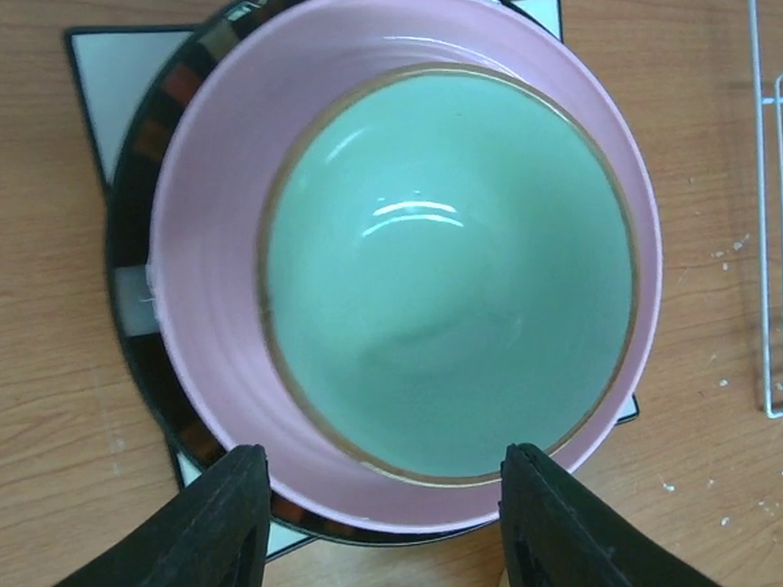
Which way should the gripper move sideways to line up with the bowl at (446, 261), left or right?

right

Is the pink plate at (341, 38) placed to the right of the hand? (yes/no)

no

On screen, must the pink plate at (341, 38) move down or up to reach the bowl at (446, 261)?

down

